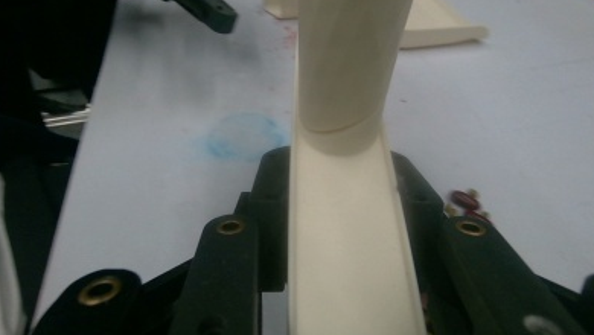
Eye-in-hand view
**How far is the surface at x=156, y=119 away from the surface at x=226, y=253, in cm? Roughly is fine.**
19 centimeters

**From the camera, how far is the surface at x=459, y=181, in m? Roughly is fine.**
0.19 meters

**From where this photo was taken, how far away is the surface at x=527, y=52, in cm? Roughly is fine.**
28 centimeters

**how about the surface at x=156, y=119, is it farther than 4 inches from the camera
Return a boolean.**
True

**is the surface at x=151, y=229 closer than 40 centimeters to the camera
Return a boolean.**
True

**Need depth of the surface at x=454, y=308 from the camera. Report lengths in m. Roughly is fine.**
0.06 meters

